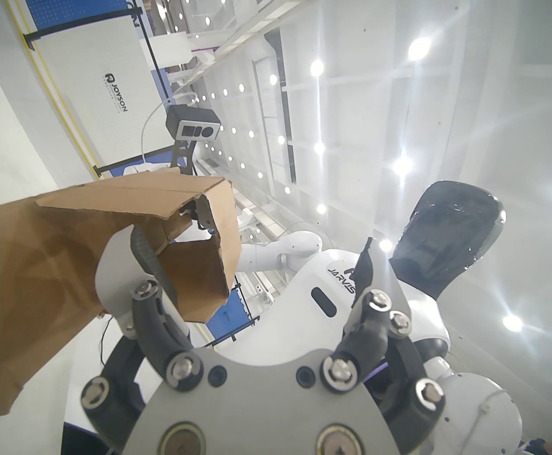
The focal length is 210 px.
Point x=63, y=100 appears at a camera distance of 81.0 in.
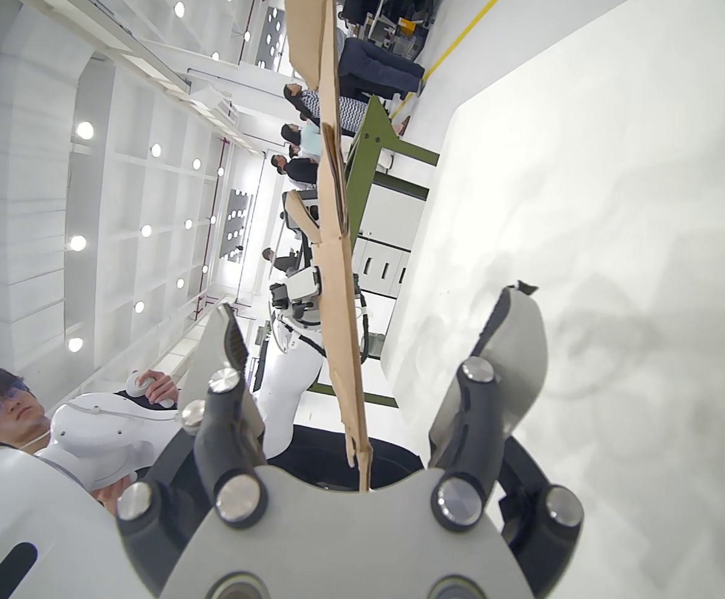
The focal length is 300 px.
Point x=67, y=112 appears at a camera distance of 120.2 in.
